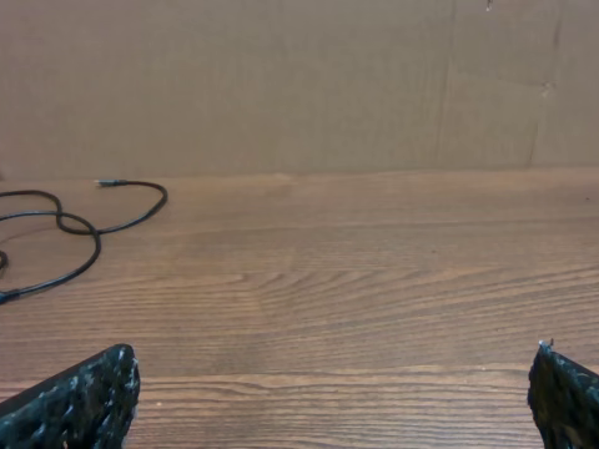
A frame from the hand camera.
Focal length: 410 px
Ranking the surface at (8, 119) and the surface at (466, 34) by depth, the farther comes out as the surface at (8, 119).
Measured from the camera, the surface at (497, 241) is 0.427 m away.
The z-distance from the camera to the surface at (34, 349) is 0.344 m.
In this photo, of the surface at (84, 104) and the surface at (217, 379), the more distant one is the surface at (84, 104).
